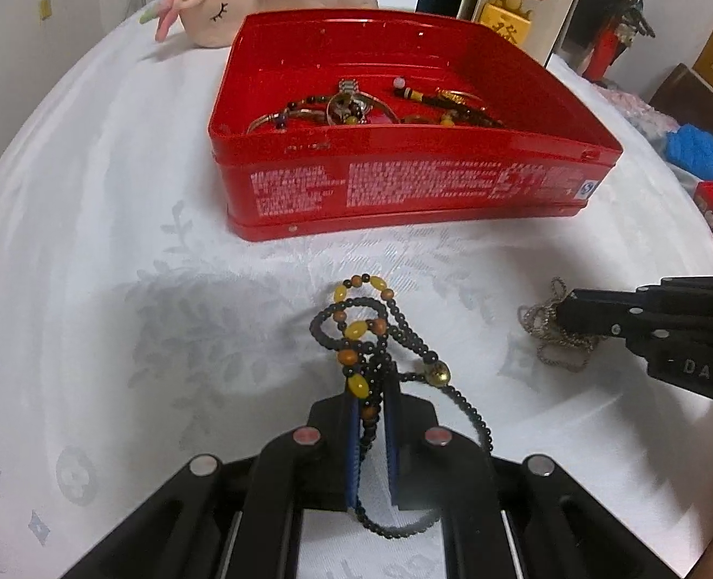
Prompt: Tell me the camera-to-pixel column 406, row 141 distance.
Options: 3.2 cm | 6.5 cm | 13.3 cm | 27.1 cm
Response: 13.3 cm

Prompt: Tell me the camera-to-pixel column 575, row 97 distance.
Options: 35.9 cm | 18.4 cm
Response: 18.4 cm

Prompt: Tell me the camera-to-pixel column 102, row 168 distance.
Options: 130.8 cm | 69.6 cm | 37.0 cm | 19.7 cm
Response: 19.7 cm

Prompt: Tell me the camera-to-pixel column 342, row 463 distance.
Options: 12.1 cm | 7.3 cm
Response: 7.3 cm

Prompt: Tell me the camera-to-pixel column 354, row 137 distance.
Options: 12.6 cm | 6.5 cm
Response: 12.6 cm

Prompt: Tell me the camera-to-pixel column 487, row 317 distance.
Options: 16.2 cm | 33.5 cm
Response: 16.2 cm

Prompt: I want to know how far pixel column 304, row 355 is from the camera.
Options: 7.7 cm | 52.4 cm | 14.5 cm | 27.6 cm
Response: 14.5 cm

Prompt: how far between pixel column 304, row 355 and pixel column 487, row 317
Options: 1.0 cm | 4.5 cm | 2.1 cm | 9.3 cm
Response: 9.3 cm

